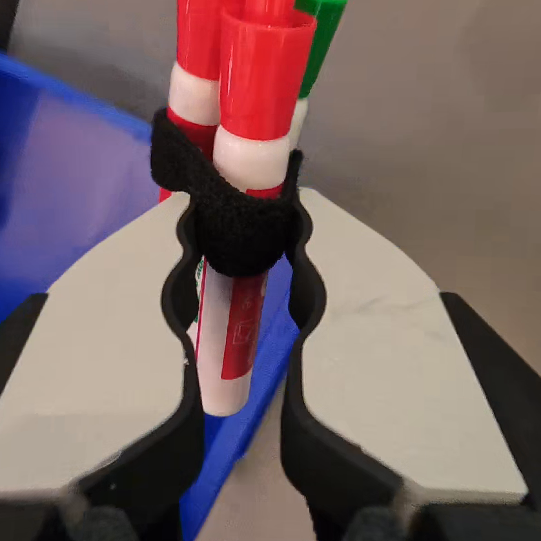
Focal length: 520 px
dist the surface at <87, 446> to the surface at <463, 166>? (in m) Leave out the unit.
0.253
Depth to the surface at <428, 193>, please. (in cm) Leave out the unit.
28.1
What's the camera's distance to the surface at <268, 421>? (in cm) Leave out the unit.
33.2
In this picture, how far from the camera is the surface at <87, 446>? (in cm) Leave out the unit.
6.7
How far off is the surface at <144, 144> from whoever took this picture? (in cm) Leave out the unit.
31.2
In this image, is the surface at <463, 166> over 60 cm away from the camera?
nope
